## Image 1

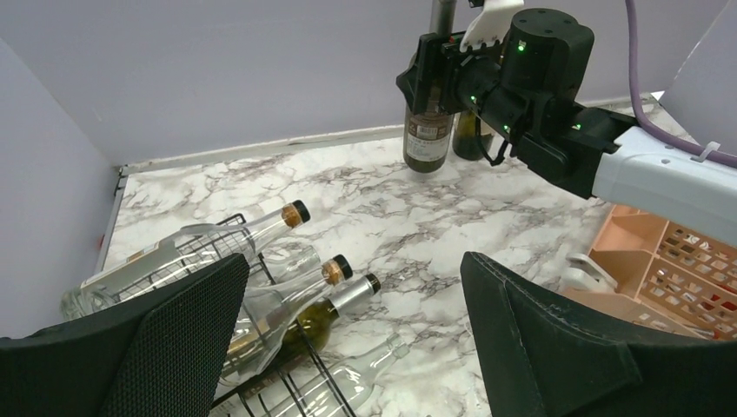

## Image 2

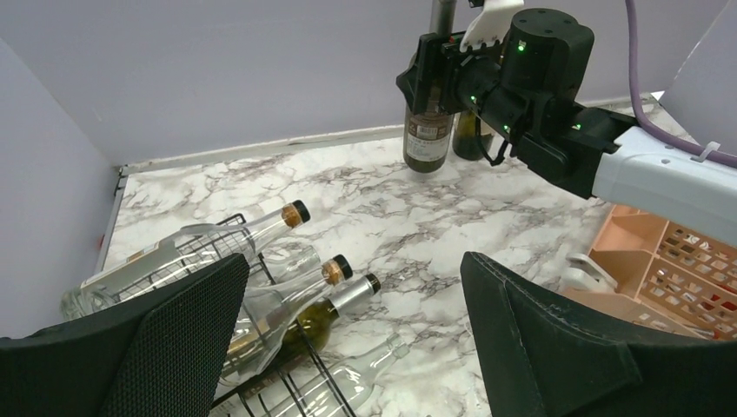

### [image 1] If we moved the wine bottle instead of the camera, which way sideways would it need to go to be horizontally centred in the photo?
right

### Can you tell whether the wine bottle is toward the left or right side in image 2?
left

